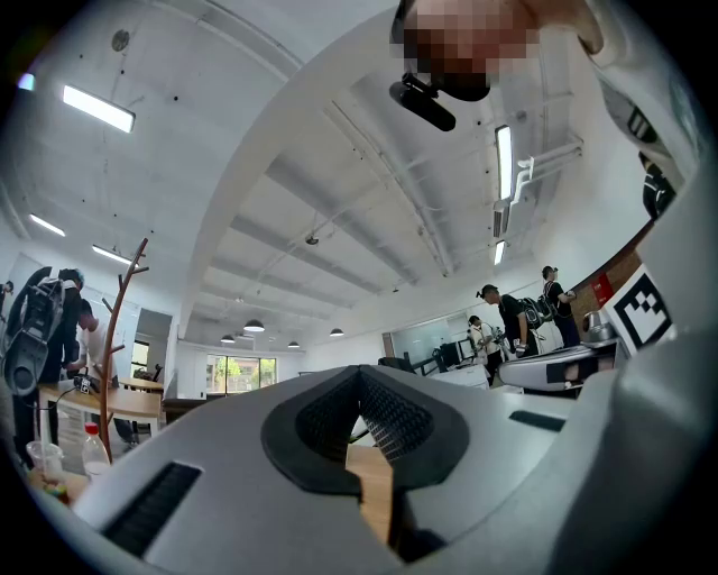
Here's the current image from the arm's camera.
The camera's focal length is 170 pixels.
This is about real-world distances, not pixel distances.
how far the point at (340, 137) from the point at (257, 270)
3.60 meters
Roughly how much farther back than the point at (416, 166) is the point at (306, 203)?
0.34 meters
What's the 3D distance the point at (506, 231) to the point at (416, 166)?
2.17 meters
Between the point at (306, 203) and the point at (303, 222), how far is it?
0.64 meters
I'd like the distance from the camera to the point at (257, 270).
4.01 meters
